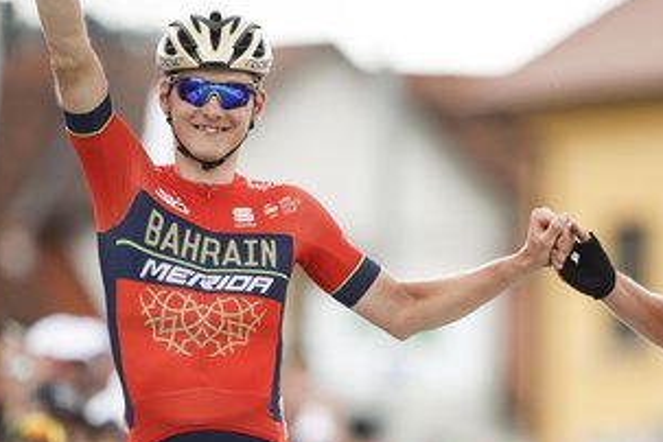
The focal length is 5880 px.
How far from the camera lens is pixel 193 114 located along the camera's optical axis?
1845 centimetres

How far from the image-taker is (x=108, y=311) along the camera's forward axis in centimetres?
1821

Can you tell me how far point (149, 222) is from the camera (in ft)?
59.8

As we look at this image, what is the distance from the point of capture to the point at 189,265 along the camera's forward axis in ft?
59.6

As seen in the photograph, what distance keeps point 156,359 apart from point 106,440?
37.8 ft

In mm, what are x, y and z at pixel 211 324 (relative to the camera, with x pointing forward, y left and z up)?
(18091, 370, -320)

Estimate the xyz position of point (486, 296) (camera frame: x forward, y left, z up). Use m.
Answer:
(19.55, -0.52, -0.25)

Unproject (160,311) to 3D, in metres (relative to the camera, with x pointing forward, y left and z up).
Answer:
(18.08, 0.52, -0.28)

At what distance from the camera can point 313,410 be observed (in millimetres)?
41593

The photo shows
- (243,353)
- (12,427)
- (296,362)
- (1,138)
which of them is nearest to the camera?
(243,353)

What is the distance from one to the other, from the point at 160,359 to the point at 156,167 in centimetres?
82

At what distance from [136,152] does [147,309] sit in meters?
0.60

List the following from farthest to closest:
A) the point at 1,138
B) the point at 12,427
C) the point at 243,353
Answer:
1. the point at 1,138
2. the point at 12,427
3. the point at 243,353

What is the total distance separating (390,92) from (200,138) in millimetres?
46667

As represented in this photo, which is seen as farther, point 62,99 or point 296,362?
point 296,362

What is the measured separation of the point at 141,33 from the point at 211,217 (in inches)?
585

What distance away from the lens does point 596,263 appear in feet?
66.8

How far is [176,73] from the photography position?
60.8ft

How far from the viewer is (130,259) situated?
59.5 feet

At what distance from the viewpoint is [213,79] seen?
60.5 feet

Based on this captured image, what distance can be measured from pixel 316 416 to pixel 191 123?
22.9 m

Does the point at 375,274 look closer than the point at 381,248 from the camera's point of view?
Yes

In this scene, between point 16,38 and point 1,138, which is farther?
point 1,138
